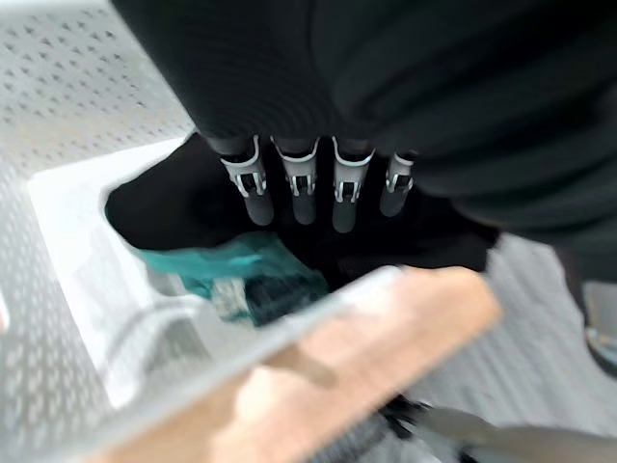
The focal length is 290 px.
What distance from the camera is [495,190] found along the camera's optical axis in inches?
2.95

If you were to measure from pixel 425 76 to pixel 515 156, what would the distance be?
2.8 cm

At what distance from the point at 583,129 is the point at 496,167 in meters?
0.02

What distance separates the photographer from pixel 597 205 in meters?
0.07

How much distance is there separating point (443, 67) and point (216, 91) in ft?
0.18

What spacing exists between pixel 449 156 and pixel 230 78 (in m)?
0.06

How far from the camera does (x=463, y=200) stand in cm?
8.3

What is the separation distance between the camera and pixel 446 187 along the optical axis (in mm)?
81

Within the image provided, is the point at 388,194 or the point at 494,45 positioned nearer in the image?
the point at 494,45

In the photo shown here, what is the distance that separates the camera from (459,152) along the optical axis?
0.07m

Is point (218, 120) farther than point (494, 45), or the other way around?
point (218, 120)

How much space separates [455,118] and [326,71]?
0.096 ft

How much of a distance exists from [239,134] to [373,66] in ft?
0.16

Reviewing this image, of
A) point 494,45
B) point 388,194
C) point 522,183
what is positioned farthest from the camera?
point 388,194

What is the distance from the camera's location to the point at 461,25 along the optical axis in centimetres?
4.6

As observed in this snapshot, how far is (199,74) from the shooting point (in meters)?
0.07

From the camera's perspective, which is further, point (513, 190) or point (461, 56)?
point (513, 190)

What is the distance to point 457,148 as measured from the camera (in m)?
0.07

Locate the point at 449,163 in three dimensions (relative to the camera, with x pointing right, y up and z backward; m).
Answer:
(0.034, 0.020, -0.074)

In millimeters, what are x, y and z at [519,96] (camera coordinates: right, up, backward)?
(37, 26, -53)

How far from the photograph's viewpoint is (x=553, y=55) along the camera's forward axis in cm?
4.6

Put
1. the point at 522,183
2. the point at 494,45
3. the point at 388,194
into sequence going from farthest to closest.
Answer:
the point at 388,194 > the point at 522,183 > the point at 494,45

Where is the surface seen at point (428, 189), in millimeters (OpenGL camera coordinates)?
(33, 15, -87)
